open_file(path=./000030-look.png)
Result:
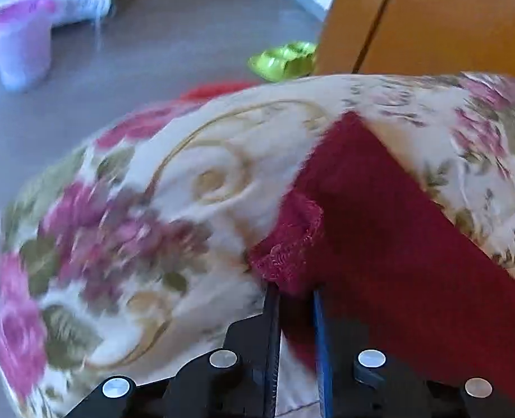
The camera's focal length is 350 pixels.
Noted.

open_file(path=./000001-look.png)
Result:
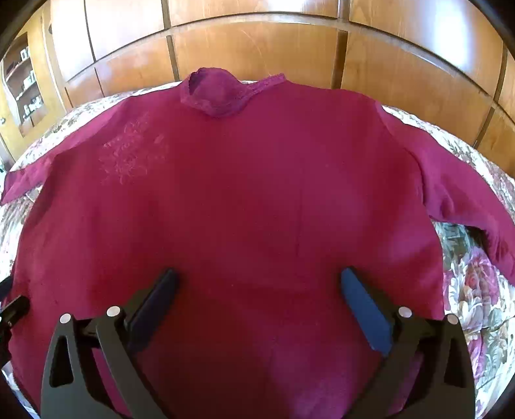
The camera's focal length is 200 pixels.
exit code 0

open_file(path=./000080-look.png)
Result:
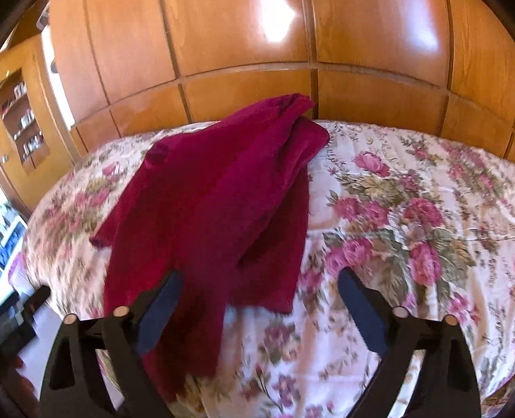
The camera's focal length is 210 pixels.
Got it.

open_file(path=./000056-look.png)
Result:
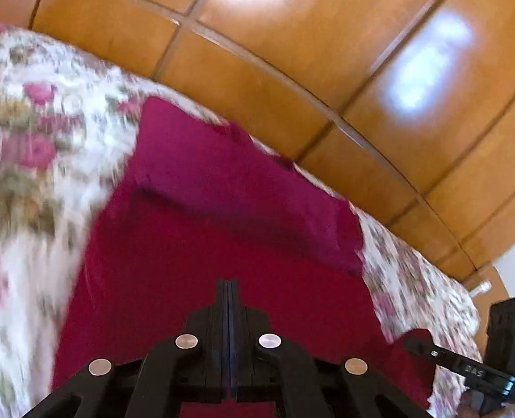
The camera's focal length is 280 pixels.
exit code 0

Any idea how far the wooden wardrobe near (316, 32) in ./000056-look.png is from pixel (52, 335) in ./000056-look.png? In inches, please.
Best guess: 25.2 inches.
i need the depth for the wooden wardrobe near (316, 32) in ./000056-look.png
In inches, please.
The wooden wardrobe near (316, 32) in ./000056-look.png sits about 19.4 inches away.
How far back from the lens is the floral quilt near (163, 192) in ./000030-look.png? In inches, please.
Roughly 5.3 inches.
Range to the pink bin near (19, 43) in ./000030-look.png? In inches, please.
The camera is 33.9 inches from the pink bin near (19, 43) in ./000030-look.png.
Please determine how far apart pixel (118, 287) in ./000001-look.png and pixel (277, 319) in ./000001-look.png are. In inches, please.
It comes to 3.7 inches.
